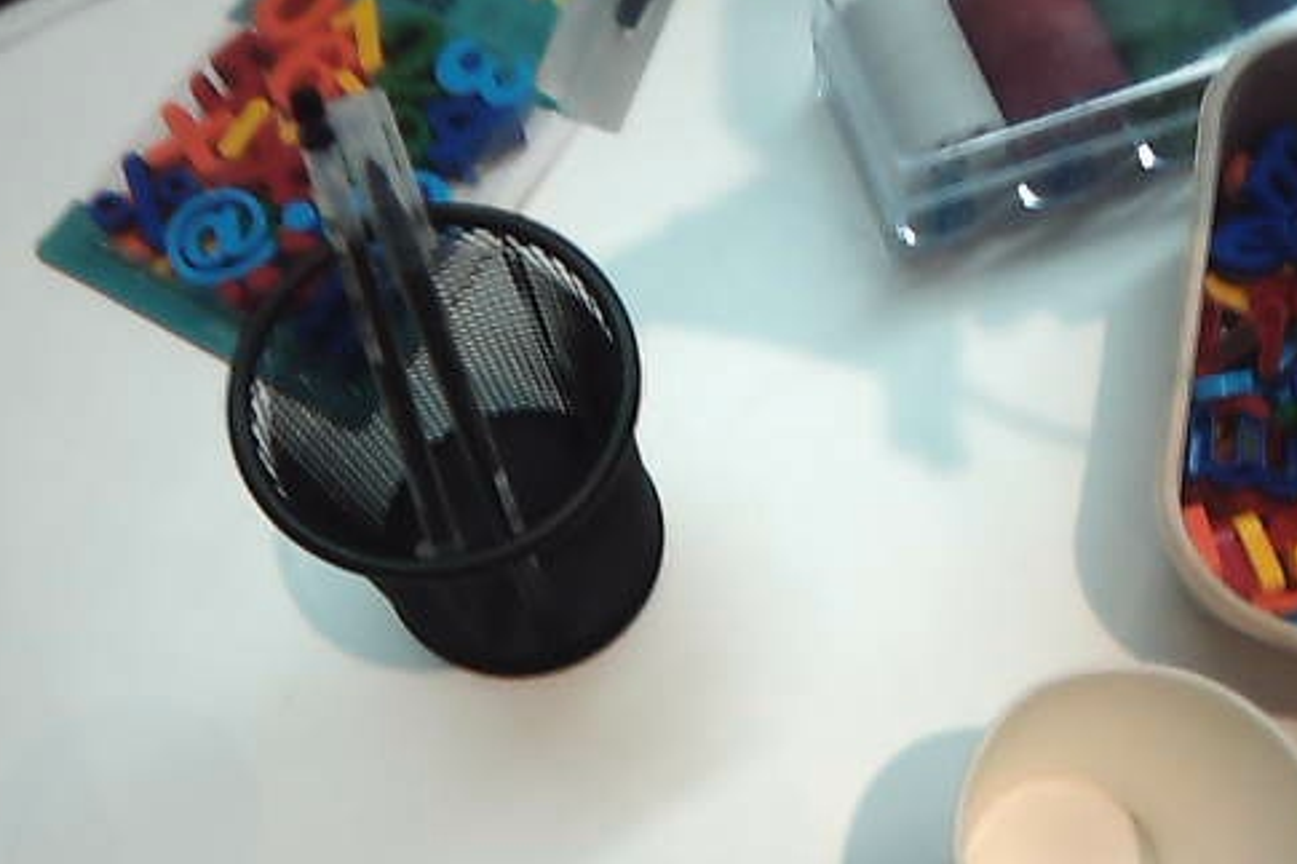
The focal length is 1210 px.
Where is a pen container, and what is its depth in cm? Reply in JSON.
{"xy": [504, 603], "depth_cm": 33.0}
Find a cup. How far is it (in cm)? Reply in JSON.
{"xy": [1140, 822], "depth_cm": 32.4}
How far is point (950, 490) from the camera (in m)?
0.362
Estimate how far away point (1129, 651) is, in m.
0.346
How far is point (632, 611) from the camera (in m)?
0.351
